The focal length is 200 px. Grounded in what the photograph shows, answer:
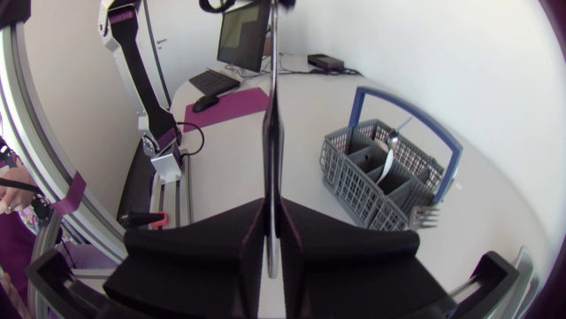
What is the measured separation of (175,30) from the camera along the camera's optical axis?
205.6 centimetres

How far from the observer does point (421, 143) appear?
0.49 metres

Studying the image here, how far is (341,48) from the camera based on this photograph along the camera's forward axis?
1.05 m

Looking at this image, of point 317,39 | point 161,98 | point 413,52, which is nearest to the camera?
point 413,52

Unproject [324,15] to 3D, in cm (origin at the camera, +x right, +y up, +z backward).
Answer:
(32.0, 87.1, -107.3)

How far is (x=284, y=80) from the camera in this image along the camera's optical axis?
97.6 cm

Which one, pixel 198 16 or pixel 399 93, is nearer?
pixel 399 93

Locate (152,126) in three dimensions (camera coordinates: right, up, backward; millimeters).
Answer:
(-243, 46, -345)

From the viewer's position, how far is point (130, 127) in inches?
74.25

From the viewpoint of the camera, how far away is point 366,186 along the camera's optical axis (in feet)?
0.90

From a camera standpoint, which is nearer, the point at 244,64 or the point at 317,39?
the point at 244,64

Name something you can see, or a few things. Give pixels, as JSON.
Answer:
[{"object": "knife", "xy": [272, 106]}]

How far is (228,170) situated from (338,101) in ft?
1.64

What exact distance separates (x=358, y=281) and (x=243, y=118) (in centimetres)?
67.6

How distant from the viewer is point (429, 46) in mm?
528

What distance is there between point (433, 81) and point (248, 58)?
2.856 ft

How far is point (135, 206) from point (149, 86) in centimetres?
147.8

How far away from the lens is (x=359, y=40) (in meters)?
0.89
